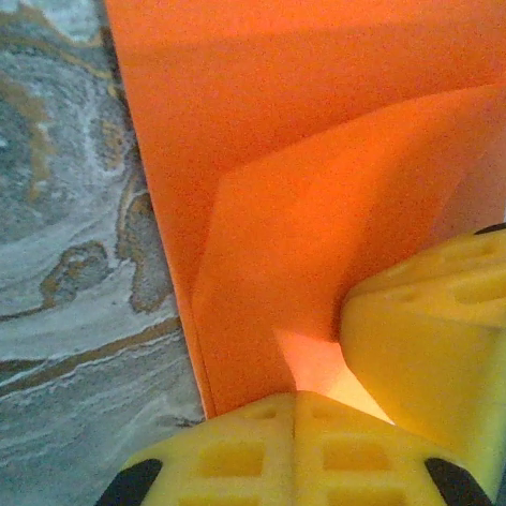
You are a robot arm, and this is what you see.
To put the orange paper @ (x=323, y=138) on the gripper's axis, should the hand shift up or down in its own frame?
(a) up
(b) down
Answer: (a)
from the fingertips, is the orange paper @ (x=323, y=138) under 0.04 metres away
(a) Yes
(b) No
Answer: (b)
